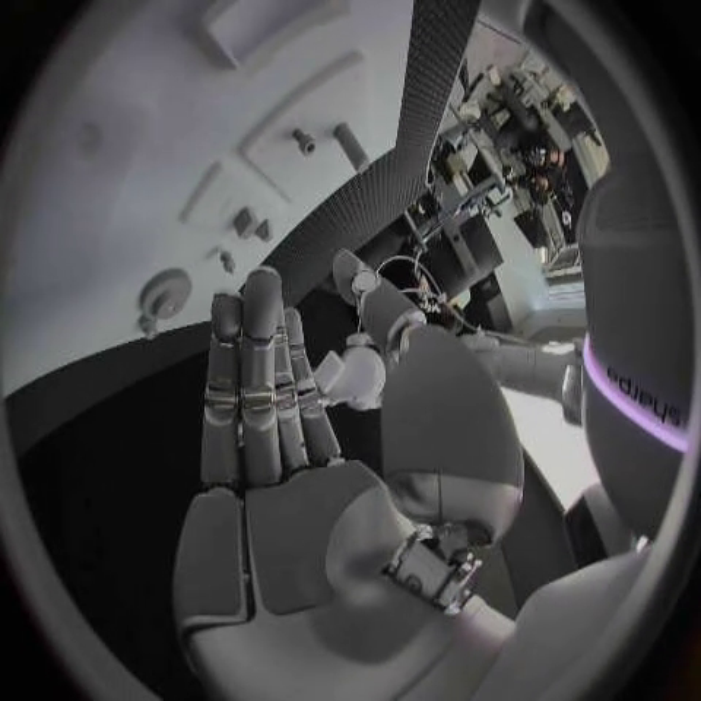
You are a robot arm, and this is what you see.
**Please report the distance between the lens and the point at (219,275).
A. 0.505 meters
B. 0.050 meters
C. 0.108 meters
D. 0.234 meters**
D

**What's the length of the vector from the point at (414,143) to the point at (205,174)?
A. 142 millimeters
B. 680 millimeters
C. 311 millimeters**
C

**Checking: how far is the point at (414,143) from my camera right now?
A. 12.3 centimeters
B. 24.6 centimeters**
B

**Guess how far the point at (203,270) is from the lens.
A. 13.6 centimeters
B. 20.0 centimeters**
B

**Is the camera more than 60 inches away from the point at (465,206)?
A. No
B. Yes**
A

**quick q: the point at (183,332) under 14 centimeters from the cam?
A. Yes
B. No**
B

